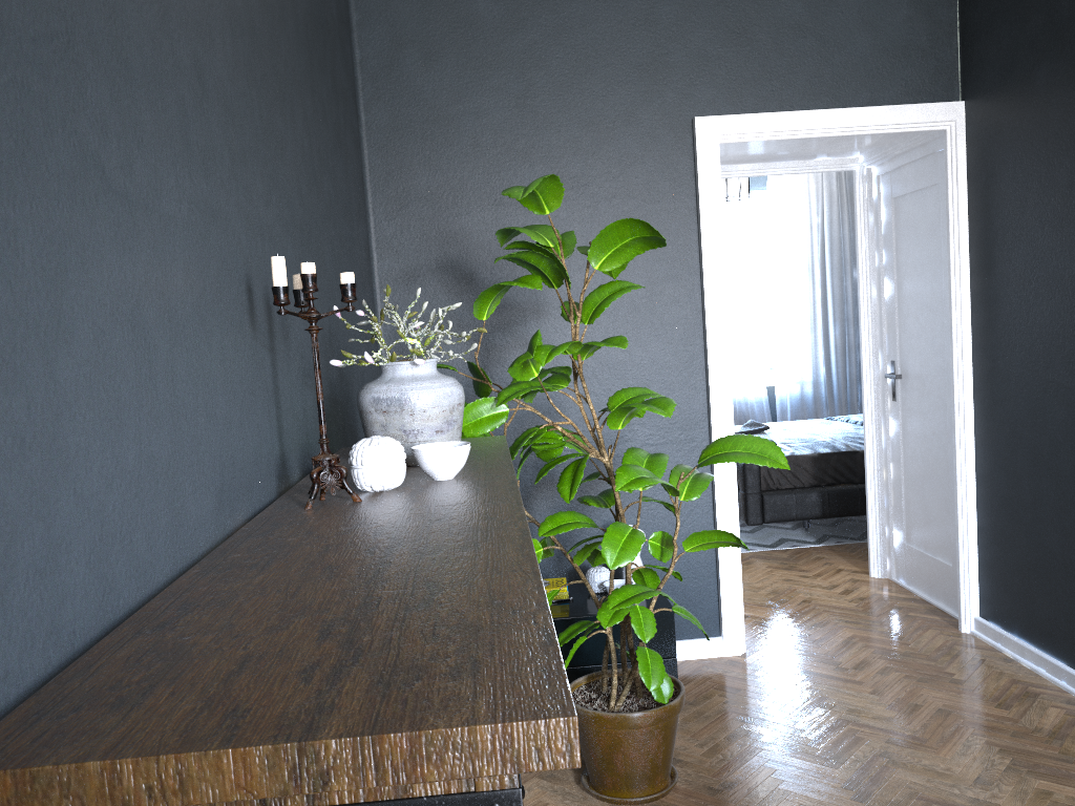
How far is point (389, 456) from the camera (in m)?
1.747
